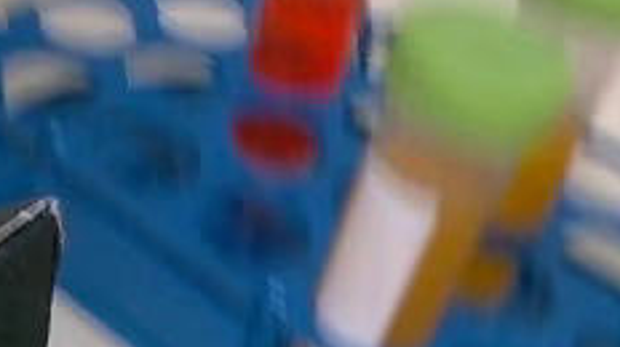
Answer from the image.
the green cap at 474,76 width: 33 millimetres
the white label at 388,212 z-depth: 203 millimetres
the green cap at 474,76 observed depth: 184 millimetres
